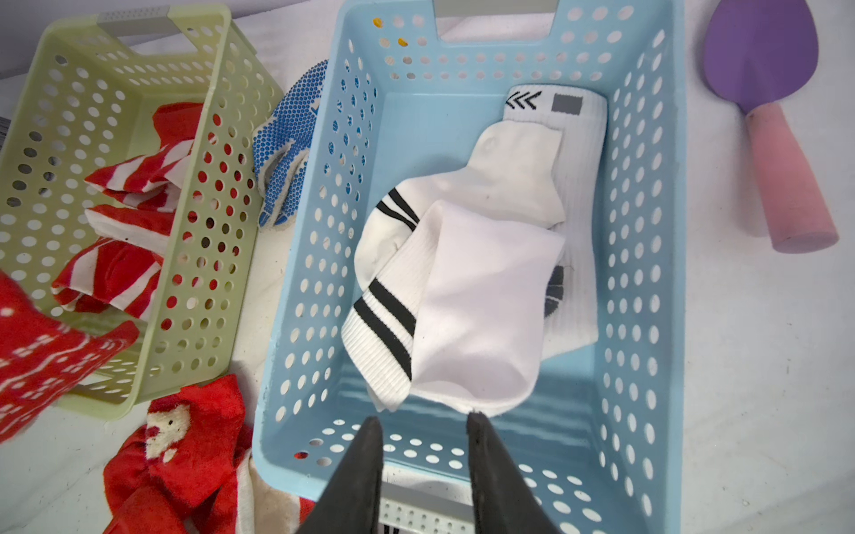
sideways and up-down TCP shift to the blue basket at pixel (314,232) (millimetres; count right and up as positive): [-73, 15]
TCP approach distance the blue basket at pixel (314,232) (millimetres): 122
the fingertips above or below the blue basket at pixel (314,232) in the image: below
